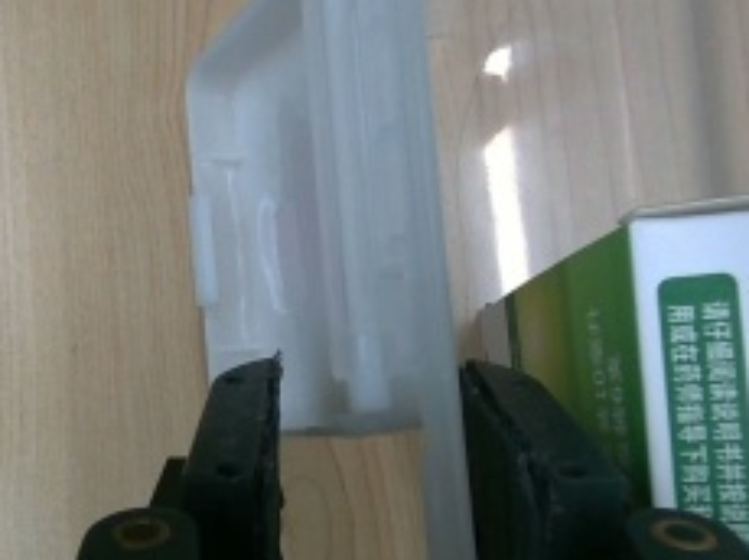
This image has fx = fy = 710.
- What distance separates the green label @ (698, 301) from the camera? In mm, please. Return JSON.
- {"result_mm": 79}
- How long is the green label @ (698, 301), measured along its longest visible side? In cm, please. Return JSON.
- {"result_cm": 2.7}
